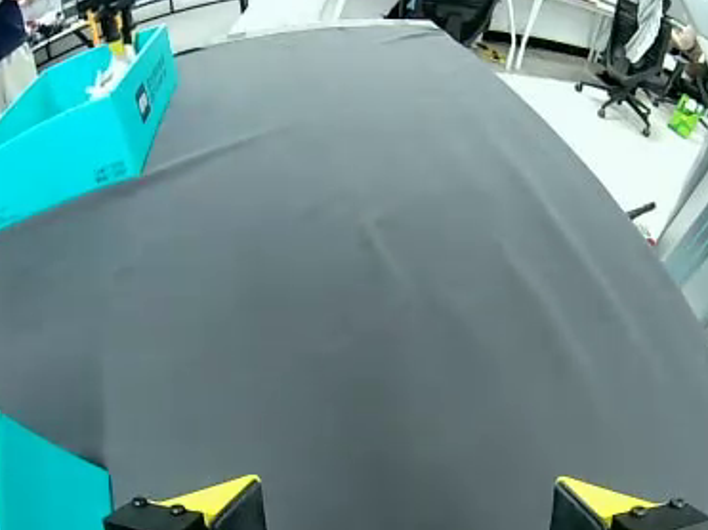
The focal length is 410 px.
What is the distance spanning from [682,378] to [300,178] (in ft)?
1.652

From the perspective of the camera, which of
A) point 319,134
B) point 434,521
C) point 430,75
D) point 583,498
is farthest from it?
point 430,75

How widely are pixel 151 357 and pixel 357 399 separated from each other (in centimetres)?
19.5

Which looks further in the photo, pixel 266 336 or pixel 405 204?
pixel 405 204

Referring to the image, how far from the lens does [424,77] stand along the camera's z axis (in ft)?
2.359

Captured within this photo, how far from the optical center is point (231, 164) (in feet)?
1.700

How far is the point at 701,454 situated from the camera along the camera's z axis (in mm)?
255

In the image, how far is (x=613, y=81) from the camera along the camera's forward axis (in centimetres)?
261.1

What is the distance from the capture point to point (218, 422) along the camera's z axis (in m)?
0.297

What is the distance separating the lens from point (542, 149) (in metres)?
0.566

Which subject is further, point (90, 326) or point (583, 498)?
point (90, 326)

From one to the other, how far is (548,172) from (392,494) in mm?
477

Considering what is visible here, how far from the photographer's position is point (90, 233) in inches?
17.50

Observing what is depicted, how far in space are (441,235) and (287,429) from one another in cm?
25.8

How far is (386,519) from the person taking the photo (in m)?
0.248

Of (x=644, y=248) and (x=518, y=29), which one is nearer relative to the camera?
(x=644, y=248)

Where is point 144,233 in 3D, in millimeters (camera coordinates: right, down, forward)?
(-252, -46, 437)

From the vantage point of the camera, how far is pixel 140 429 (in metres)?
0.289

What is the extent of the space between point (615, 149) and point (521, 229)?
2.263 m

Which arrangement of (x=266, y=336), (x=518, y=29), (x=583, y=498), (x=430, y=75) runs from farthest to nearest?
(x=518, y=29)
(x=430, y=75)
(x=266, y=336)
(x=583, y=498)

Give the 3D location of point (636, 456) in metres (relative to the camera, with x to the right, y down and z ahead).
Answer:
(0.251, 0.164, 0.264)

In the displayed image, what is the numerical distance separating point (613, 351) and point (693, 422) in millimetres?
124

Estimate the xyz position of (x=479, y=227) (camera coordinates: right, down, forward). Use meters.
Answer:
(0.141, -0.045, 0.440)
